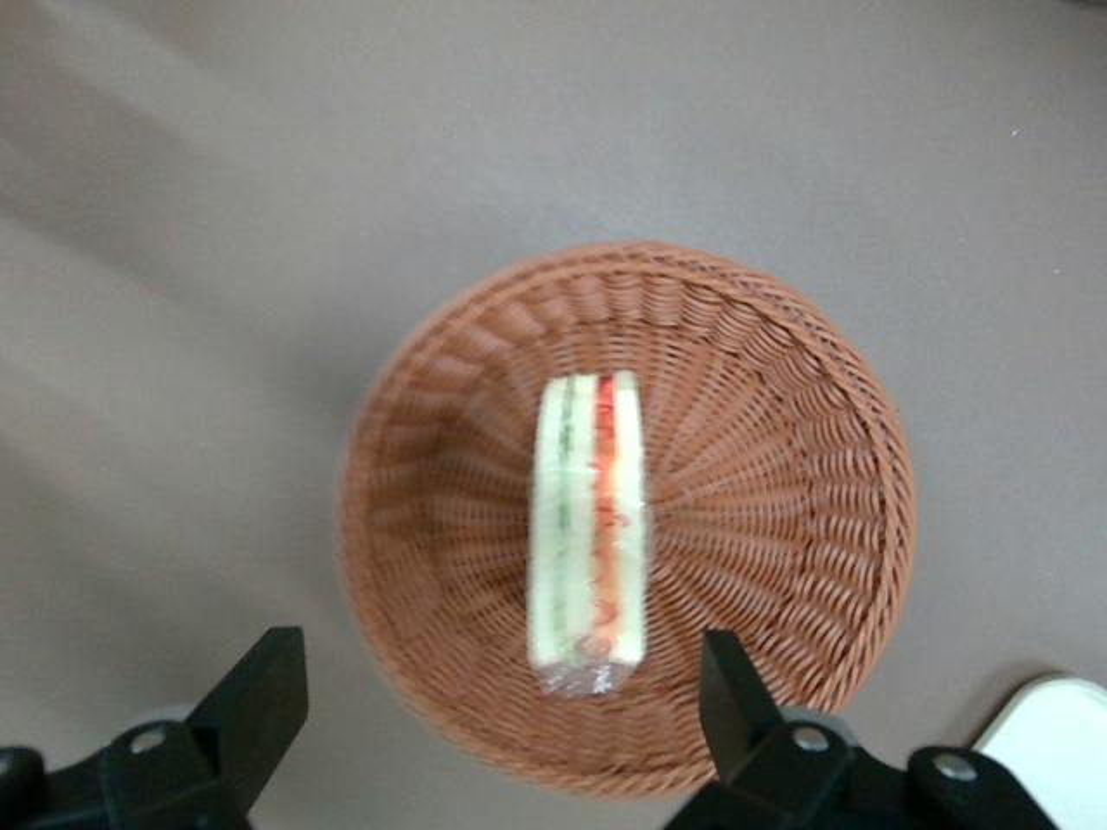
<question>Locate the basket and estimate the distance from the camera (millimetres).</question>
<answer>(777, 486), 373 millimeters</answer>
